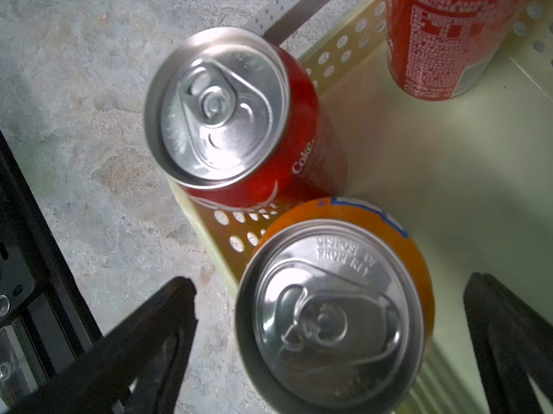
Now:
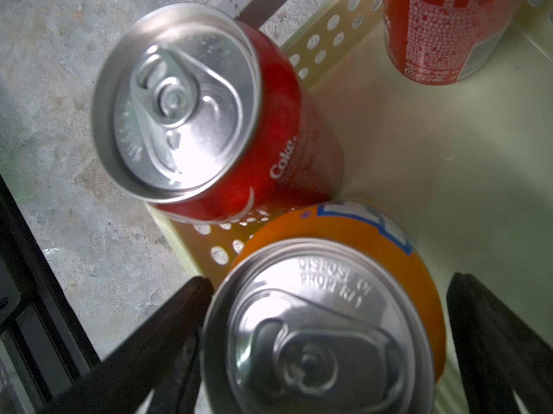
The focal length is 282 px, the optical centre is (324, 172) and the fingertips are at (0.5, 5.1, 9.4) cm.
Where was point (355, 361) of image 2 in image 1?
[362, 318]
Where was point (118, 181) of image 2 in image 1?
[163, 170]
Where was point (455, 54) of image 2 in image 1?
[449, 74]
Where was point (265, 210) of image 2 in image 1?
[276, 204]
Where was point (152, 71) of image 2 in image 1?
[196, 80]
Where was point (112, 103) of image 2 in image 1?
[159, 105]
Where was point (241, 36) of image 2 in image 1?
[273, 55]
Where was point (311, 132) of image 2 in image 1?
[324, 137]
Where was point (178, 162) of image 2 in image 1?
[216, 159]
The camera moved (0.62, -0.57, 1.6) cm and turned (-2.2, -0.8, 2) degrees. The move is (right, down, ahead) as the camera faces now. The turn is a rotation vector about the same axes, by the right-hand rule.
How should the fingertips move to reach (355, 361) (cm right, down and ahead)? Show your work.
Match in image 1: (362, 318)
Lens distortion: small
With the camera's turn undone = (362, 318) rotated by (2.2, 0.8, -2) degrees = (370, 303)
Shift in y = 303 - 361 = -58 px
Pixels from centre = 303 - 172 = 131 px
Depth = (focal length × move down - pixels from centre × move ahead) / shift = (282 × (-0.57) - 131 × 1.6) / (-58) = (-160.74 - 209.6) / (-58) = -370.34 / (-58) = 6.4 cm
Right of the camera ≈ 0.7 cm
Down from the camera ≈ 4.0 cm
Offset = (right, down, depth) - fingertips = (0.7, 4.0, 6.4) - (0.5, 5.1, 9.4) = (0.2, -1.1, -3.0) cm
Would closing now pinch that exact spot? no
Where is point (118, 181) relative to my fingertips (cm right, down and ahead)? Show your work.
Match in image 1: (163, 170)
Lens distortion: small
With the camera's turn undone = (163, 170) rotated by (2.2, 0.8, -2) degrees = (168, 165)
Shift in x = 168 - 118 = 50 px
Pixels from centre = 168 - 324 = -156 px
Depth = (focal length × move right - pixels from centre × move ahead) / shift = (282 × 0.62 - (-156) × 1.6) / 50 = (174.84 - (-249.6)) / 50 = 424.44 / 50 = 8.5 cm
Right of the camera = (x - centre x) × depth / focal length = (118 - 324) × 8.5 / 282 = -6.2 cm
Down from the camera = (y - centre y) × depth / focal length = (181 - 172) × 8.5 / 282 = 0.3 cm
Offset = (right, down, depth) - fingertips = (-6.2, 0.3, 8.5) - (0.5, 5.1, 9.4) = (-6.7, -4.8, -0.9) cm
Would closing now pinch that exact spot? no
